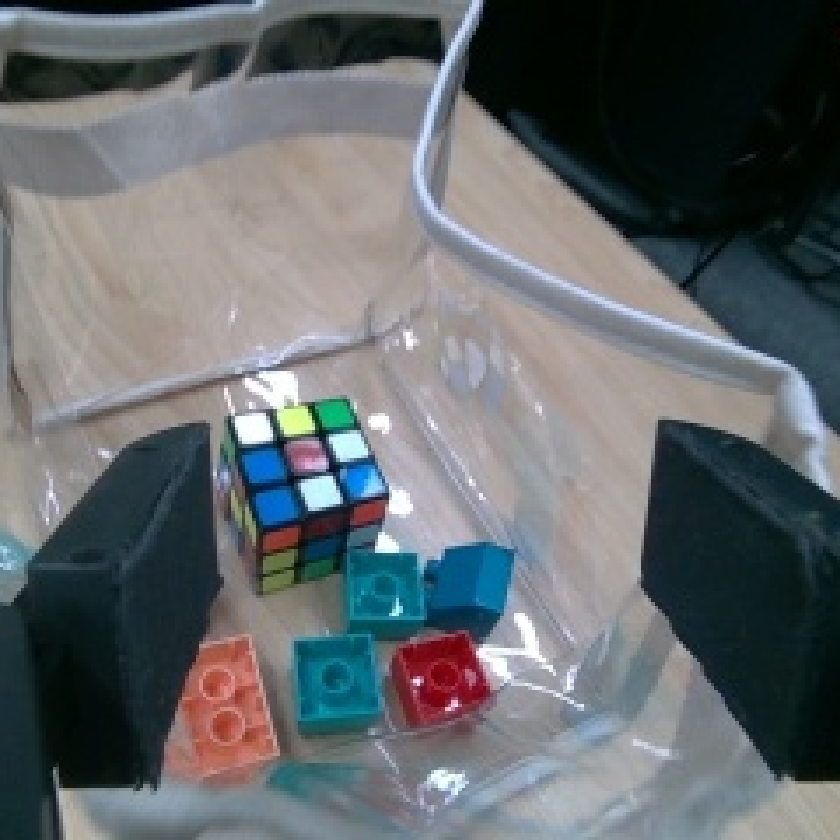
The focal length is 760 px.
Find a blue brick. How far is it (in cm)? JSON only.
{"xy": [474, 582], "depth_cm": 31.8}
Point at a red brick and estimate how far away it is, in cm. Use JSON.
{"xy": [442, 677], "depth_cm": 30.0}
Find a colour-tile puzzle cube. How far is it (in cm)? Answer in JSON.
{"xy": [306, 491], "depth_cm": 29.9}
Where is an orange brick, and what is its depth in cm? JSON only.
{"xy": [225, 701], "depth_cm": 27.9}
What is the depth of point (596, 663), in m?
0.34
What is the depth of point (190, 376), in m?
0.40
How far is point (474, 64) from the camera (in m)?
1.61
